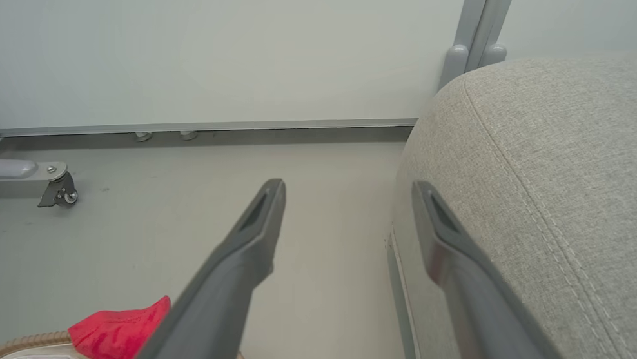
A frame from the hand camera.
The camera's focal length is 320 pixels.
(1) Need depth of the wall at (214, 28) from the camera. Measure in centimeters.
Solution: ~48 cm
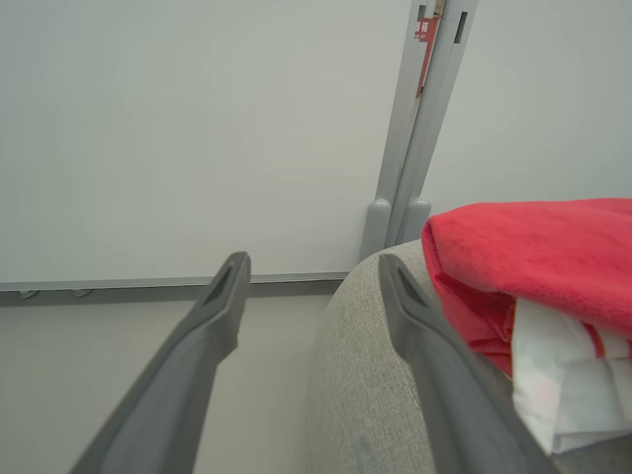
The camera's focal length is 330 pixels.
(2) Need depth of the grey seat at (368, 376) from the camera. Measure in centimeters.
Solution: ~19 cm
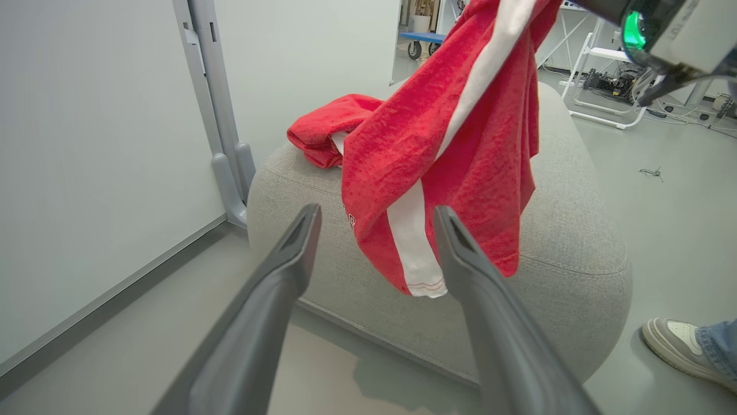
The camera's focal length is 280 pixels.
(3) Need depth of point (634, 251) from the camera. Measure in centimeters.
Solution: ~78 cm
